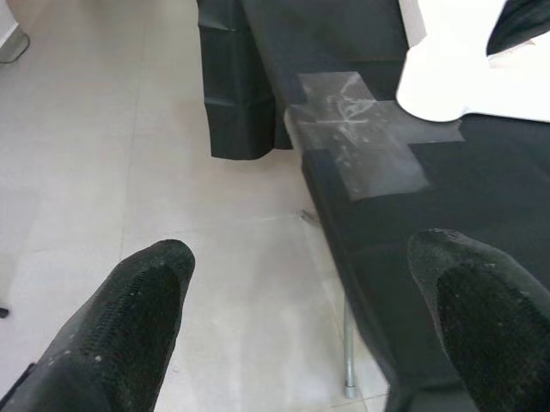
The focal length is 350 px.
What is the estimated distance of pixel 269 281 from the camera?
947 millimetres

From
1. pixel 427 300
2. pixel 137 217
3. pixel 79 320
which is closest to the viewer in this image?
pixel 79 320

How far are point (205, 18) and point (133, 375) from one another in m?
0.85

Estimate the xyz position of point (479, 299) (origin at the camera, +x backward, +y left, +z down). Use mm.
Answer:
(-72, -39, 19)

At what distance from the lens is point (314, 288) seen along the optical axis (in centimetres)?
94.3

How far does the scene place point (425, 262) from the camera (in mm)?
89

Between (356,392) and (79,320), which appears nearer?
(79,320)

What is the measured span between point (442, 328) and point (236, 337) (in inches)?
32.62

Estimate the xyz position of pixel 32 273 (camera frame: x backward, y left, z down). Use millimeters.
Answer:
(-927, 662, 177)

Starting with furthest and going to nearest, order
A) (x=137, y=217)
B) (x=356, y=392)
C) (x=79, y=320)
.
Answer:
(x=137, y=217)
(x=356, y=392)
(x=79, y=320)

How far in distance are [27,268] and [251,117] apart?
2.368 feet

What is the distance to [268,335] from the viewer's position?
85.2 centimetres

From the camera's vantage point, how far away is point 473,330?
0.237ft

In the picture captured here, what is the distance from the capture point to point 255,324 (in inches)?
34.19

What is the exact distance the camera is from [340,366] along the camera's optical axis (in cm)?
80.6

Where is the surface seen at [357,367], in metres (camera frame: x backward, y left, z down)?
(-0.812, -0.170, 0.370)

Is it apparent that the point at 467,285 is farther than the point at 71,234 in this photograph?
No

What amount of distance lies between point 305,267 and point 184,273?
0.91m

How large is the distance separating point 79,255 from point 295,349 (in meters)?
0.64

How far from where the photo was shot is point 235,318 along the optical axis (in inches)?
34.53

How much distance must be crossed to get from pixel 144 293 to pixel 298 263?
3.060 feet

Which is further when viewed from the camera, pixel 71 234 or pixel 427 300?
pixel 71 234

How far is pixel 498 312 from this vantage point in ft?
0.22
